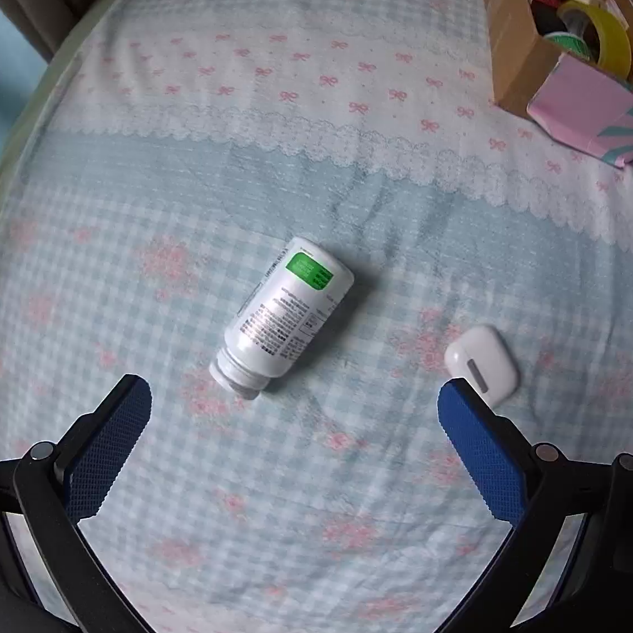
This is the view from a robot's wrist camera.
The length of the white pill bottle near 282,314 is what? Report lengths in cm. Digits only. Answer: 10.7
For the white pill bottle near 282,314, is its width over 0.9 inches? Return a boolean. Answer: true
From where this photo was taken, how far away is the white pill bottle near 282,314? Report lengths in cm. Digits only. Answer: 20.5
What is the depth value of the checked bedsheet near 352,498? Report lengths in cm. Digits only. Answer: 22.2
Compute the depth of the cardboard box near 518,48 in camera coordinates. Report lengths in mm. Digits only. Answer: 171
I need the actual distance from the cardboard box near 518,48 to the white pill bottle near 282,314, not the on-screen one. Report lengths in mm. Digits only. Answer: 270
